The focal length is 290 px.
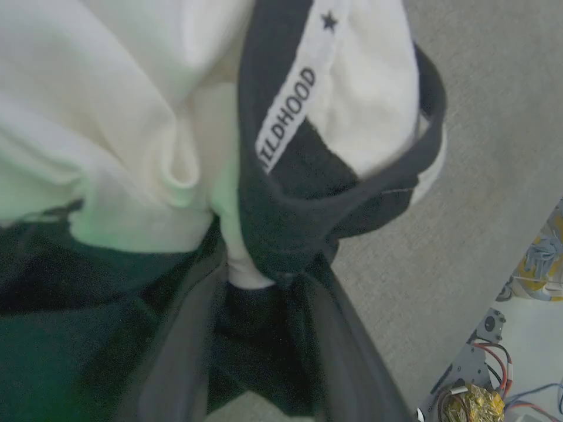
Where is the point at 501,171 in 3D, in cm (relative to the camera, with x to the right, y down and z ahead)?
(13.8, -2.5, 19.4)

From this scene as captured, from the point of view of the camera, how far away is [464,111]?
0.18m

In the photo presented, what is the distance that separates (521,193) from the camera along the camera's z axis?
20.4 centimetres

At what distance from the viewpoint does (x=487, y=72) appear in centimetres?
18.9

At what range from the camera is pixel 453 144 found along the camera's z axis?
17.4 centimetres

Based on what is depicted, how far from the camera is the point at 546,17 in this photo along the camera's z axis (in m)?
0.22

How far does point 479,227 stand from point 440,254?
0.117 feet

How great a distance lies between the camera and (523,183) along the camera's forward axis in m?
0.20

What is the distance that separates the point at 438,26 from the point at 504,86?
0.209 ft

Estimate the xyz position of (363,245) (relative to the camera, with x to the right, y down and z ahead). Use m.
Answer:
(0.040, 0.017, 0.149)

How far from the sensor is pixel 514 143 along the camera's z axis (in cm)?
20.0

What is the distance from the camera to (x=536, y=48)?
0.21 meters

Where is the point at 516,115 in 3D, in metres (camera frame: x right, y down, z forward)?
(0.155, -0.064, 0.201)

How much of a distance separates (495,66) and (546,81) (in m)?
0.06

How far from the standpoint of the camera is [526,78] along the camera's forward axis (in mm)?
208
